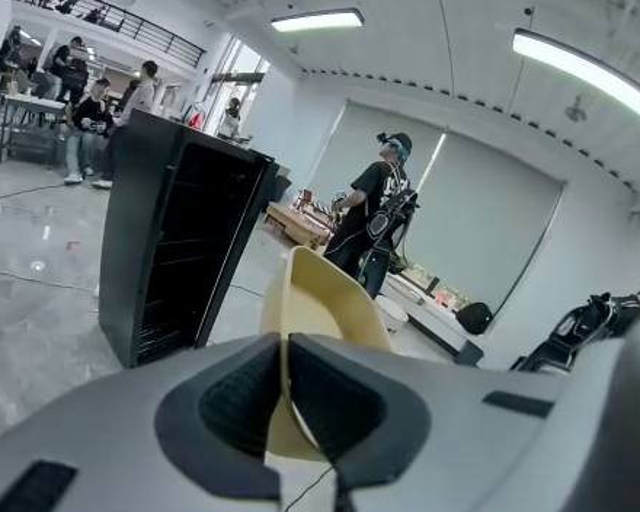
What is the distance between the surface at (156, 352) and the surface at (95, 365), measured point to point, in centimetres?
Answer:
Approximately 29.1 centimetres
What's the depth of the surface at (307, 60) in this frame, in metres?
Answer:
Approximately 2.985 metres
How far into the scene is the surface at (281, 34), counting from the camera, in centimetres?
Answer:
Approximately 232.9 centimetres
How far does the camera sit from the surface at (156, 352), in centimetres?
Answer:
Approximately 82.7 centimetres
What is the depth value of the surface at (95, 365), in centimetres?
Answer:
Approximately 61.1 centimetres
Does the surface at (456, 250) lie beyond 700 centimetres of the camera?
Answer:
No
